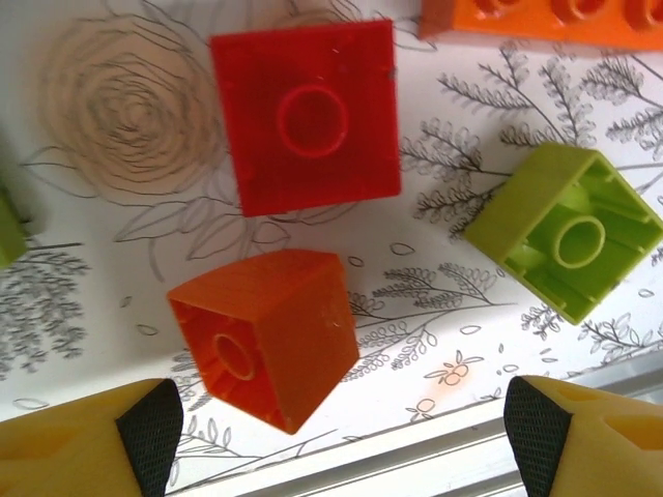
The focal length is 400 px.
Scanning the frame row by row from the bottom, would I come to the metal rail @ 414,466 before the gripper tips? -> yes
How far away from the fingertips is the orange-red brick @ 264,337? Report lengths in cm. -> 2.8 centimetres
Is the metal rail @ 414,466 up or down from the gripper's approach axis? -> down
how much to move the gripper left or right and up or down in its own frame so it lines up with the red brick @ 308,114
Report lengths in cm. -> 0.7 centimetres to the left, 6.2 centimetres up
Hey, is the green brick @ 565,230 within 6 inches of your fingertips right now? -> yes
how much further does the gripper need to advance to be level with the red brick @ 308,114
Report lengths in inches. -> 0.3 inches
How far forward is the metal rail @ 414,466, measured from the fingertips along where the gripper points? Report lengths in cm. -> 2.6 centimetres
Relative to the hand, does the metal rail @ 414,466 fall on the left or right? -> right
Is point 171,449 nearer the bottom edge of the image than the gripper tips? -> yes
